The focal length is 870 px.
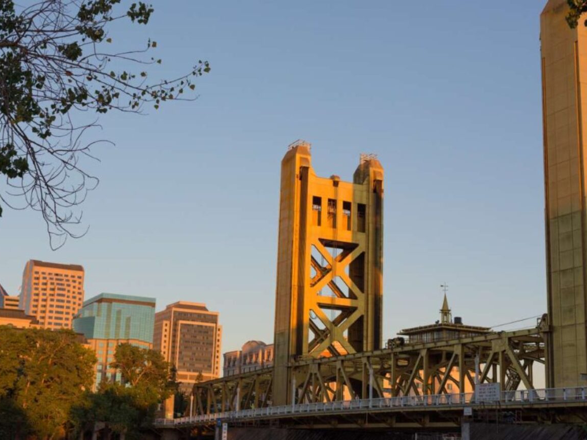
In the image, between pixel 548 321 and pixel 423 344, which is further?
pixel 423 344

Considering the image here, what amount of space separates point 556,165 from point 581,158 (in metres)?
1.97

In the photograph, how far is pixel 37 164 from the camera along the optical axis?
16.2m

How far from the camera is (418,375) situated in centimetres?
7262

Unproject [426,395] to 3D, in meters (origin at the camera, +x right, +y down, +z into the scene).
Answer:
(8.47, 11.17, 55.17)

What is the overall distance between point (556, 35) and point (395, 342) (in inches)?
998

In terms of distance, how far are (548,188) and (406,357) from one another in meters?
21.8

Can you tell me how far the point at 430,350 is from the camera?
206 feet

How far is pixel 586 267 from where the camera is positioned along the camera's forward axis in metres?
50.0

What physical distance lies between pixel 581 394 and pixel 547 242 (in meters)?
11.7

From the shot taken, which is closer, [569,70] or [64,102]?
[64,102]

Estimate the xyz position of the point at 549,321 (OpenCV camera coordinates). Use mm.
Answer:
(15279, 6090, 51782)

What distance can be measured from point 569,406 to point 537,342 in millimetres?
12085

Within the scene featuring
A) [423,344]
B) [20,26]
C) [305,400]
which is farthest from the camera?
[305,400]

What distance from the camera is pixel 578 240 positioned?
50898 millimetres

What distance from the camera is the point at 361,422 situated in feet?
210

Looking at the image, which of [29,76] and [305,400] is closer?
[29,76]

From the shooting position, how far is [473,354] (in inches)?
2476

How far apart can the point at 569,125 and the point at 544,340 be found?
13.4 m

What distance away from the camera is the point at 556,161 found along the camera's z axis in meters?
54.3

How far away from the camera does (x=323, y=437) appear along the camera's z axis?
74.3m

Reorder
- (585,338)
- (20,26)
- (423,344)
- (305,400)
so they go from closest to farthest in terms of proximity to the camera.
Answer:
(20,26), (585,338), (423,344), (305,400)

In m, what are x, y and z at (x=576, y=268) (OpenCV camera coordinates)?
(16.54, 2.84, 50.62)
